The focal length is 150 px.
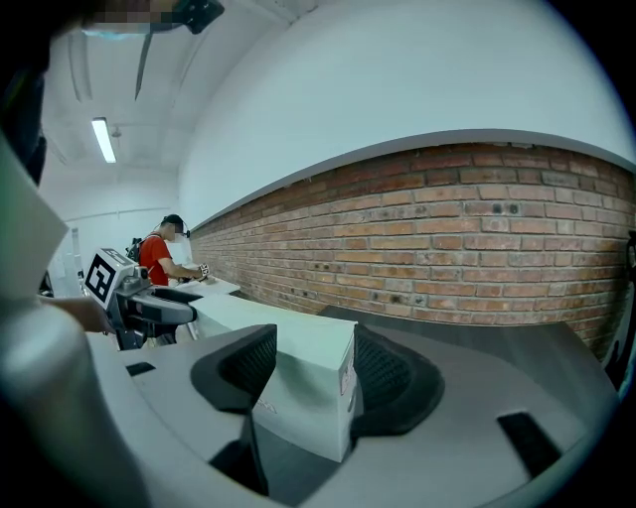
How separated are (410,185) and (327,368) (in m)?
0.62

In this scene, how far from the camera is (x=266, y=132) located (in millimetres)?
686

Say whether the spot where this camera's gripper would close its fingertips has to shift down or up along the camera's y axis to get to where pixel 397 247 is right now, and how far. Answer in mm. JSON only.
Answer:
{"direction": "up", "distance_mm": 63}

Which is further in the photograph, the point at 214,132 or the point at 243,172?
the point at 214,132

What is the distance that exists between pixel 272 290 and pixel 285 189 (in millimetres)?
722

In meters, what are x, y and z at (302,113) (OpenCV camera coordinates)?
(-0.066, -0.617, 0.537)

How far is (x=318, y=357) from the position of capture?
0.09 m

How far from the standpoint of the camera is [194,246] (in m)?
2.58

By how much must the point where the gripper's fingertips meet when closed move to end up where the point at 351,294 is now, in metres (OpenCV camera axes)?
(0.173, 0.162, 0.599)

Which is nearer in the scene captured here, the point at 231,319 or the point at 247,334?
the point at 247,334

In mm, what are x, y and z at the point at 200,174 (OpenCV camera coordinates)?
(-1456, -949, 1470)

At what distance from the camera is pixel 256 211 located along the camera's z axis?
1054 millimetres

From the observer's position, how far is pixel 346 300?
28.60 inches

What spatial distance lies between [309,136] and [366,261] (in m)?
0.59

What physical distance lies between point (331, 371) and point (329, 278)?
0.69m

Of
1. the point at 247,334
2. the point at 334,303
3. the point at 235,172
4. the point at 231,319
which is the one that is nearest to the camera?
the point at 247,334

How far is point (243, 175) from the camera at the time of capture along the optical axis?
33.87 inches

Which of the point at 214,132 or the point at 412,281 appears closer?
the point at 412,281

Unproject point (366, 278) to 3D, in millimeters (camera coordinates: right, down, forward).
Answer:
(220, 127, 651)

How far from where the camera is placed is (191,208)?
6.156 feet

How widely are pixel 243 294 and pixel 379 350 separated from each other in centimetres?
160.1

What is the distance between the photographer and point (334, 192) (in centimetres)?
67.6

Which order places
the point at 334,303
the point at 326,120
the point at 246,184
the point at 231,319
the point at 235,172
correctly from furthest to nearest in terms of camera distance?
the point at 235,172 → the point at 246,184 → the point at 334,303 → the point at 326,120 → the point at 231,319

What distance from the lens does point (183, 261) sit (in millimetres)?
2722

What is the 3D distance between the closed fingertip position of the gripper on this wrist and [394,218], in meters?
0.56

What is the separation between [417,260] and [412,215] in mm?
172

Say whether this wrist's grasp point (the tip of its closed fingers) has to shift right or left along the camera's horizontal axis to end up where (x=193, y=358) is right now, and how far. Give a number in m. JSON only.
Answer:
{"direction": "left", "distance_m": 0.044}
